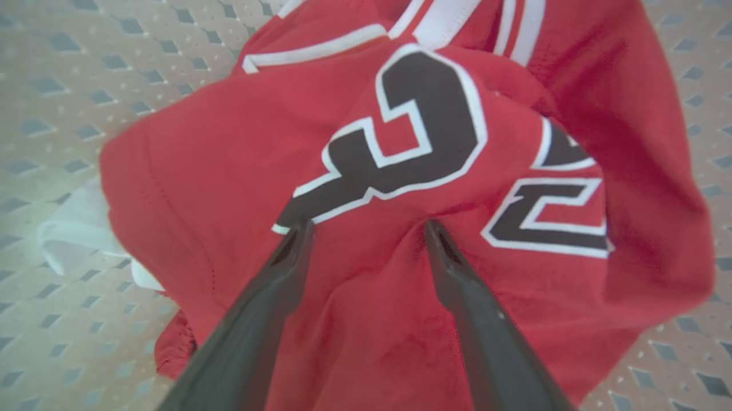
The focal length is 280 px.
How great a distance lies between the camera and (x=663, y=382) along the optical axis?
0.086m

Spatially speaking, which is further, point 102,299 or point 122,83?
point 102,299

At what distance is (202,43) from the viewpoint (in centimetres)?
11.5

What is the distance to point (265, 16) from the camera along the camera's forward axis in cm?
13.1

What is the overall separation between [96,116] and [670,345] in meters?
0.215

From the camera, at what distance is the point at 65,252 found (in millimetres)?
102

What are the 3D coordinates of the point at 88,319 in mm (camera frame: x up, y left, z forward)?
(-46, 127, 119)

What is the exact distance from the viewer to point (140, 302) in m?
0.145

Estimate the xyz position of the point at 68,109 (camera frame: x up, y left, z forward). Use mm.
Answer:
(35, 95, 82)

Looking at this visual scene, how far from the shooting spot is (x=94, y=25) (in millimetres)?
76

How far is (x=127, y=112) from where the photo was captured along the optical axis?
0.102 meters

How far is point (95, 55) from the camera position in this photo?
0.267ft

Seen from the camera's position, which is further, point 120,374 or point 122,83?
point 120,374

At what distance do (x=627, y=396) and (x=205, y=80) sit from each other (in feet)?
0.710

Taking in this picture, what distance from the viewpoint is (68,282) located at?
0.353ft

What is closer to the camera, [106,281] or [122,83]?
[122,83]

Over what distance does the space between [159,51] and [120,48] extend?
0.015 meters

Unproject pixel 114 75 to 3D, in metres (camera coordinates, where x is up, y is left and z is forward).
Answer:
(0.049, 0.087, 0.091)

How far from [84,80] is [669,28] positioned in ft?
0.666

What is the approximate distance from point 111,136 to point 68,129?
0.053ft
